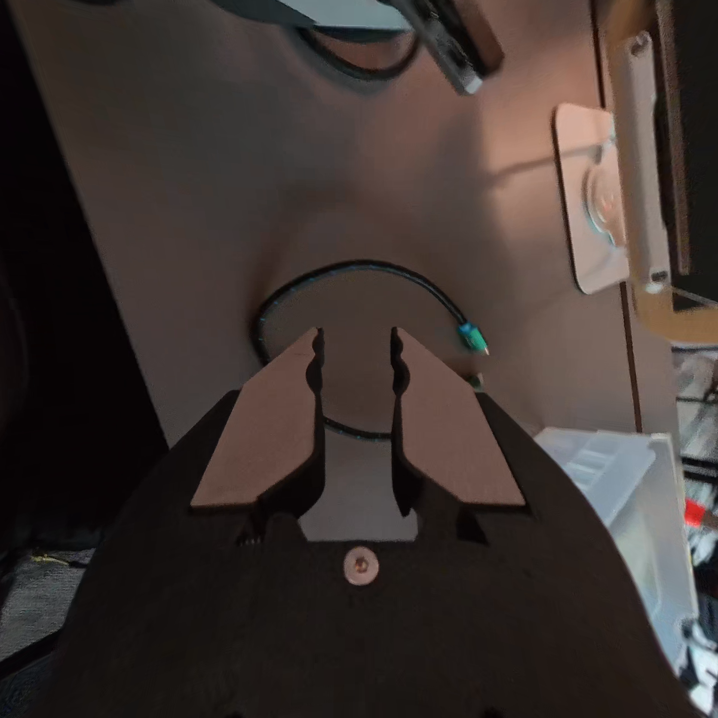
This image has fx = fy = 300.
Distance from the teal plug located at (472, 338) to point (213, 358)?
roughly 21.3 cm
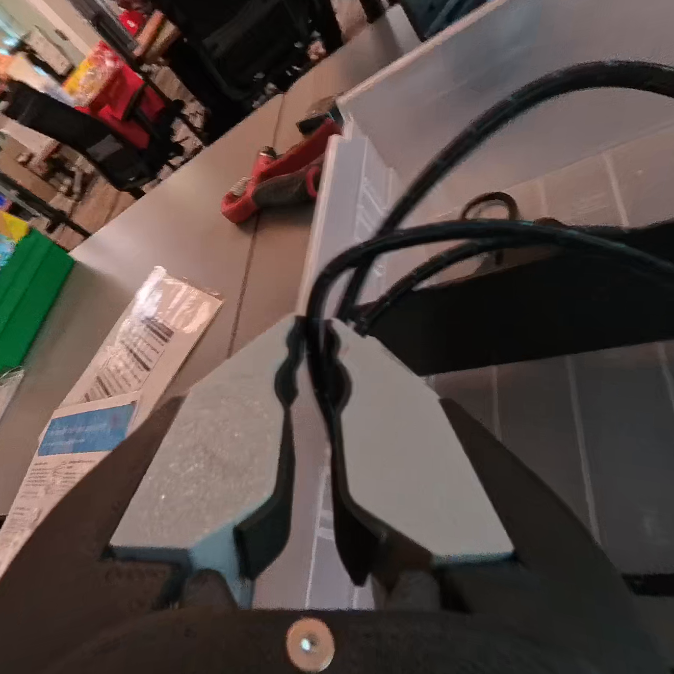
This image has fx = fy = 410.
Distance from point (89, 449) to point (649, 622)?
roughly 48.3 cm
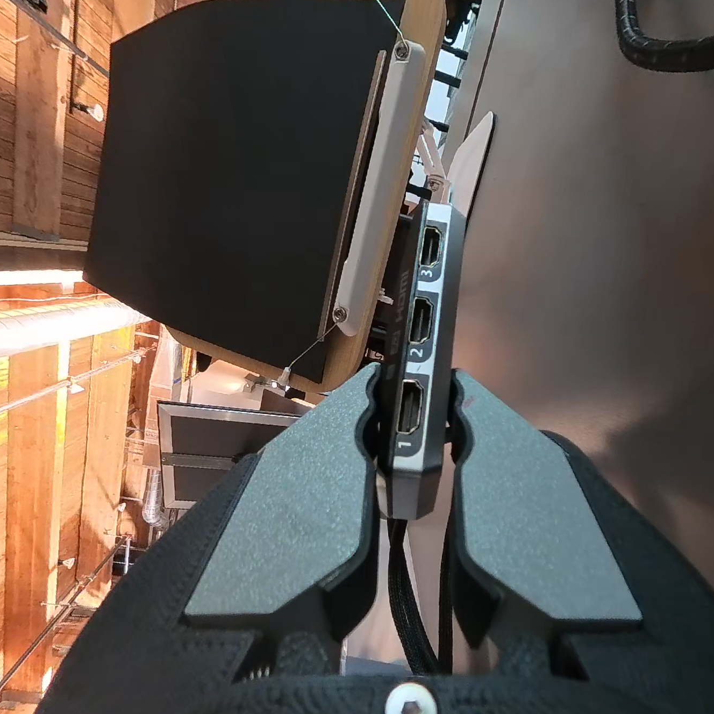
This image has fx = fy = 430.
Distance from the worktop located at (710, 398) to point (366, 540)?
roughly 9.3 cm
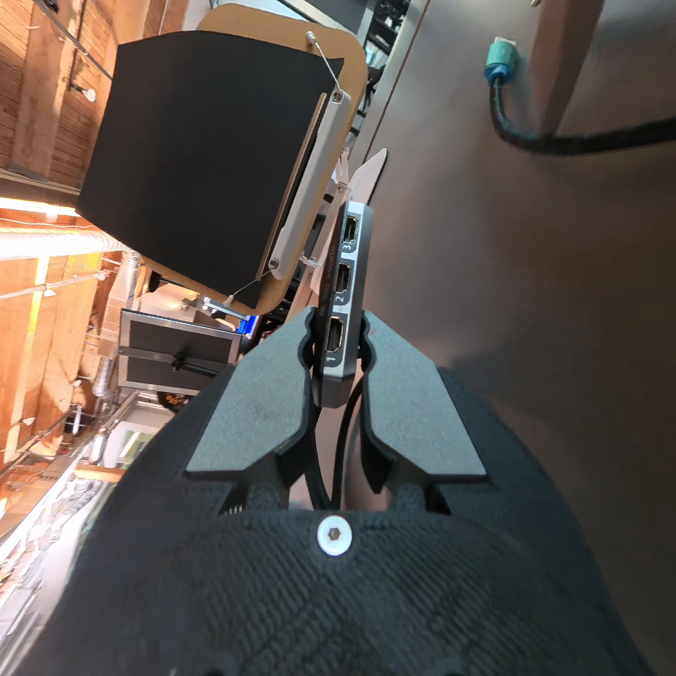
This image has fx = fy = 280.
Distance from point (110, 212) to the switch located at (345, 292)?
roughly 51.1 cm
